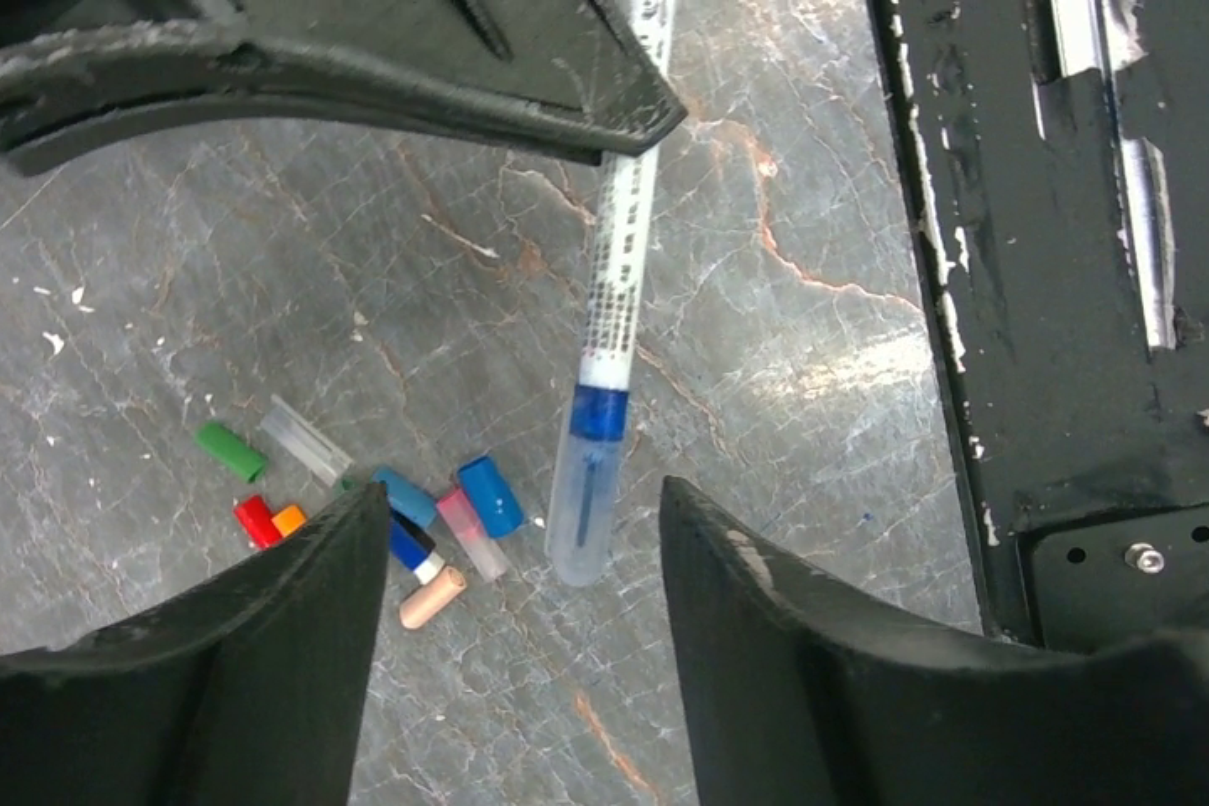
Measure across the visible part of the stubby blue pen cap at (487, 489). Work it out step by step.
True span ≈ 3.3 cm
Opposite edges: (472, 462), (511, 533)
Span in pixels = √((511 − 472)² + (533 − 462)²) = 81 px
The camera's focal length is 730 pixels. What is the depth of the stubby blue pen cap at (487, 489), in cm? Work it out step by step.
Depth = focal length × true span / span in pixels = 730 × 3.3 / 81 = 29.7 cm
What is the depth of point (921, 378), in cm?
26.7
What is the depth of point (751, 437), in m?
0.281
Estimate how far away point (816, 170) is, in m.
0.258
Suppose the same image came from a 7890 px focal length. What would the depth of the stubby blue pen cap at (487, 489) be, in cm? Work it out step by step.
Depth = focal length × true span / span in pixels = 7890 × 3.3 / 81 = 321.4 cm
